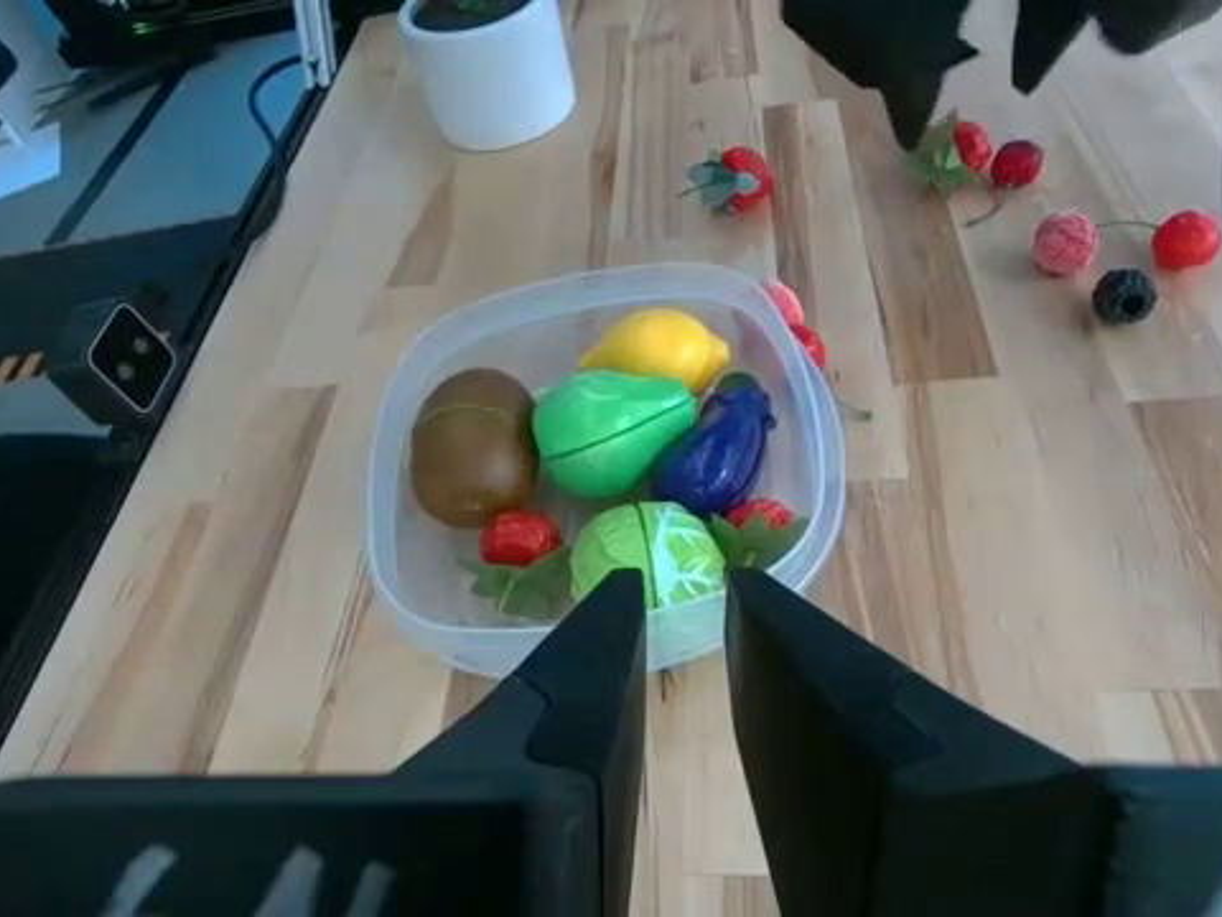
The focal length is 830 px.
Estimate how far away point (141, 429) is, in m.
0.41
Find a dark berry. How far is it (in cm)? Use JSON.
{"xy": [1121, 296], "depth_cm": 34.1}
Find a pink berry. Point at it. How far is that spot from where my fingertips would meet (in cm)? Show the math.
Where the fingertips would meet: pixel (699, 605), depth ≈ 10.9 cm
Pink berry: pixel (1067, 243), depth ≈ 36.5 cm
Forward = object depth - fingertip depth = 36.5 - 10.9 = 25.6 cm
Right of the fingertips ≈ 18.8 cm
Down from the fingertips ≈ -11.6 cm
Straight-line distance = √(forward² + right² + down²) = √(25.6² + 18.8² + (-11.6)²) = 33.8 cm
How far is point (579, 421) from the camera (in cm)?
29.9
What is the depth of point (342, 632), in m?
0.33
